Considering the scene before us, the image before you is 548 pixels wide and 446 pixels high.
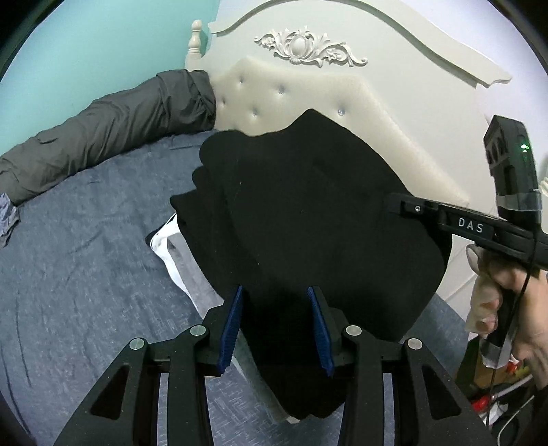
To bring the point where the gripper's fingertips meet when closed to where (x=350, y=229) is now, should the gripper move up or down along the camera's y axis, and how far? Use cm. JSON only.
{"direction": "up", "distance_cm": 3.6}

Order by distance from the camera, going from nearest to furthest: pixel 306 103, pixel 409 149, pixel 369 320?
1. pixel 369 320
2. pixel 409 149
3. pixel 306 103

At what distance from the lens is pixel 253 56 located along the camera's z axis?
0.509 metres

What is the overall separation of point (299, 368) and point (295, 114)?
57.1cm

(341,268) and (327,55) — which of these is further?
(327,55)

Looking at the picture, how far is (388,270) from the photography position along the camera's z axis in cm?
14.1

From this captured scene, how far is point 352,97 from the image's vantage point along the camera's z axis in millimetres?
383

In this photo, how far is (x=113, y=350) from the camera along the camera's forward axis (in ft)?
0.740

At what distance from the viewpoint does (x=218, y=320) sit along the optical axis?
8.1 cm

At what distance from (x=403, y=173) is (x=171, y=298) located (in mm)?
522

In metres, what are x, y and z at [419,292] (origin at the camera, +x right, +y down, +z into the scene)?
(0.116, 0.049, 0.132)

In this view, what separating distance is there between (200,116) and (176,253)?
2.285ft

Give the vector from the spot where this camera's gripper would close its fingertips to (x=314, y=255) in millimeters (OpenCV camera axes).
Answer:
(28, -18, 11)

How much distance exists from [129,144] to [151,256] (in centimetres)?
53.4

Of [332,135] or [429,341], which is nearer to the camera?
[332,135]

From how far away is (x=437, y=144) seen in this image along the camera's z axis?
302 millimetres

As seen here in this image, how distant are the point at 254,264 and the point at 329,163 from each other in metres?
0.124

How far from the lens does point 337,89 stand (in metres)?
0.397

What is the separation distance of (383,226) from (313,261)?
0.077 meters

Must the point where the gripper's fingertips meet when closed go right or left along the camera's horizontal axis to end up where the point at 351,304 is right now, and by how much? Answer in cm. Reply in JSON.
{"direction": "right", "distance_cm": 5.1}

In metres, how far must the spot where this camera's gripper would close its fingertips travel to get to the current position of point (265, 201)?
0.063

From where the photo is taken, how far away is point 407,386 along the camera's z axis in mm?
44

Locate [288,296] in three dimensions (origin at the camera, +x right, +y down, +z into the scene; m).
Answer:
(0.009, 0.038, 0.117)

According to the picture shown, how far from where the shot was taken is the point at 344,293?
12.8 centimetres

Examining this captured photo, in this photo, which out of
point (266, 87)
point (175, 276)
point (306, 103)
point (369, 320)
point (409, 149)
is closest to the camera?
point (369, 320)

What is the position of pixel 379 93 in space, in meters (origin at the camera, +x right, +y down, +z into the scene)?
(0.230, -0.300, 0.341)

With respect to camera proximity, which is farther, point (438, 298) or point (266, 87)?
point (266, 87)
